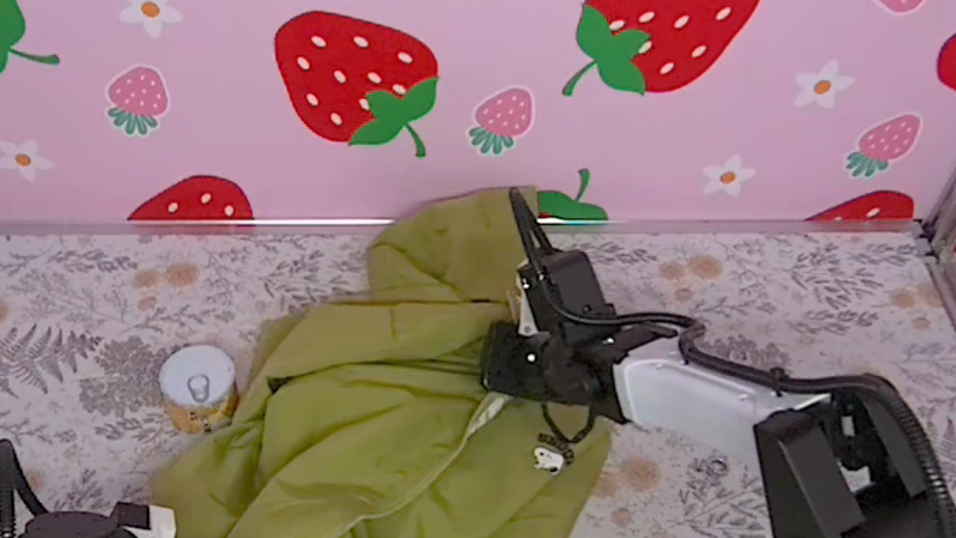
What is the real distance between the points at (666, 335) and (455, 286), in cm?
36.5
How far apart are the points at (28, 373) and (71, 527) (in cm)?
49.5
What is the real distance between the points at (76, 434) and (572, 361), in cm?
52.8
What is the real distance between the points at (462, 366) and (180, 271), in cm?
38.2
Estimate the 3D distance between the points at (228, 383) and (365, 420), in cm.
16.0
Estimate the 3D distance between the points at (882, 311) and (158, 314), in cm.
82.1
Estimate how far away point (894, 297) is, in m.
1.18
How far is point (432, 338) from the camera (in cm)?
102.7
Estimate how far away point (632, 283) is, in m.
1.19
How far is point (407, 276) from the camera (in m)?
1.15
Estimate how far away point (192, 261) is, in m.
1.22
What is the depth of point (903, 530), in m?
0.60
